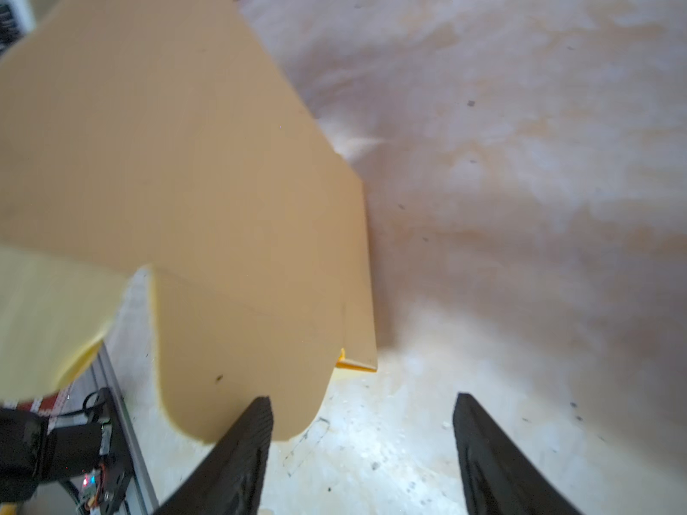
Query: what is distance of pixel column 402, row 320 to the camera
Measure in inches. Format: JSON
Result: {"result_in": 7.8}
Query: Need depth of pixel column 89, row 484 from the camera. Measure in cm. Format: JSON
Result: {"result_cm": 44.0}
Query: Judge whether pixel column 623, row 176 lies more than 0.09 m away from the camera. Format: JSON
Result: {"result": true}
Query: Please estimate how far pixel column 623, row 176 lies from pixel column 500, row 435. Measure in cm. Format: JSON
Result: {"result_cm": 14.7}
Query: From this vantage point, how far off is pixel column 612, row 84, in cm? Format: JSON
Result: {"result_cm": 14.9}
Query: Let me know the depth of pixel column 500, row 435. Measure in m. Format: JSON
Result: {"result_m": 0.069}
